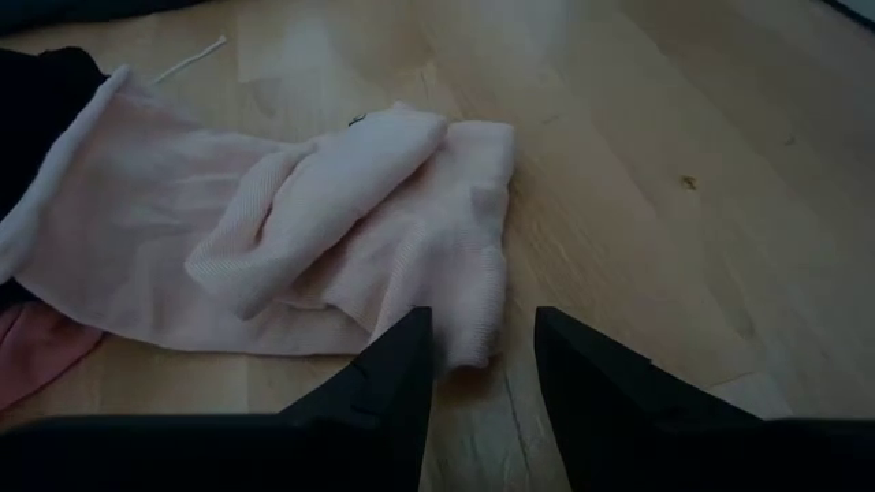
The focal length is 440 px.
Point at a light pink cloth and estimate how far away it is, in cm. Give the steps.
Position in the image: (328, 217)
Opposite edges: (26, 192), (501, 255)
Size in pixels = sqrt((501 - 26)^2 + (255 - 192)^2) = 479 px
Actual size: about 12.0 cm
Distance = focal length * actual size / size in pixels = 440 * 12.0 / 479 = 11.0 cm
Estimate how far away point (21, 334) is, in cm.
12.3
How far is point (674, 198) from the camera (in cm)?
14.1
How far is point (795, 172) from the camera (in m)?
0.142
